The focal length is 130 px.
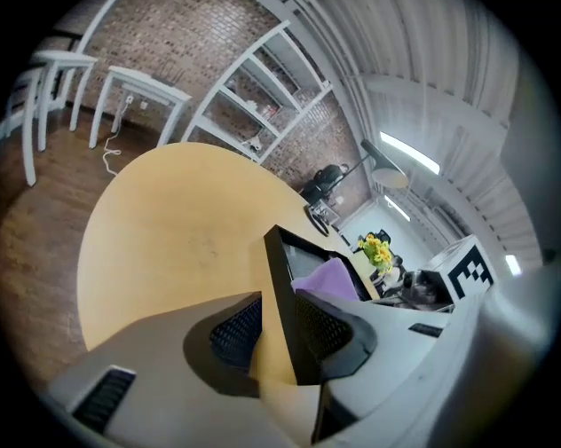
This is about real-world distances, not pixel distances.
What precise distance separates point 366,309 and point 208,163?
1.288 feet

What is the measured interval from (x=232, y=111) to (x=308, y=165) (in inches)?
72.90

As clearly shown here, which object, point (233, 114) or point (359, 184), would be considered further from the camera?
point (359, 184)

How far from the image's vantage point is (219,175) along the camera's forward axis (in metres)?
0.303

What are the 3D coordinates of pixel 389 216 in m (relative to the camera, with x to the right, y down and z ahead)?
(4.351, -0.305, 4.533)

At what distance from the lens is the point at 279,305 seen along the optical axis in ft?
0.513

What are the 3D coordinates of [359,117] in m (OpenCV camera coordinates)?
(1.610, -2.174, 2.077)

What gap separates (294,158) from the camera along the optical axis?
8.258 ft

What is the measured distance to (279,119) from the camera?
1.814 metres

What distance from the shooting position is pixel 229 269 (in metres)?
0.151

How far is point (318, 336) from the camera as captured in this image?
78 millimetres

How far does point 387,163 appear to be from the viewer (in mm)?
417

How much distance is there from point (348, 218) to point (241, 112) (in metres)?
5.362

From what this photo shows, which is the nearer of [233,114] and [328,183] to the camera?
[233,114]

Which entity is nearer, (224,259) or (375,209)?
(224,259)

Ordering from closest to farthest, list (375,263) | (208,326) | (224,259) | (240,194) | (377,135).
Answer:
(208,326) → (224,259) → (240,194) → (375,263) → (377,135)

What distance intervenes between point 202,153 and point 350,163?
3.869m

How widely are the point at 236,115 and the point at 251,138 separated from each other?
1.666ft

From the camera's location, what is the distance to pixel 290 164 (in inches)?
102.30

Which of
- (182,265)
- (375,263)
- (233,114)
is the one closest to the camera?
(182,265)

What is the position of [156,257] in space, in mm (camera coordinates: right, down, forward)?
(-120, 33, 102)

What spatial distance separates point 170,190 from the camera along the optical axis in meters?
0.166

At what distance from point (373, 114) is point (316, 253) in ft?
11.546
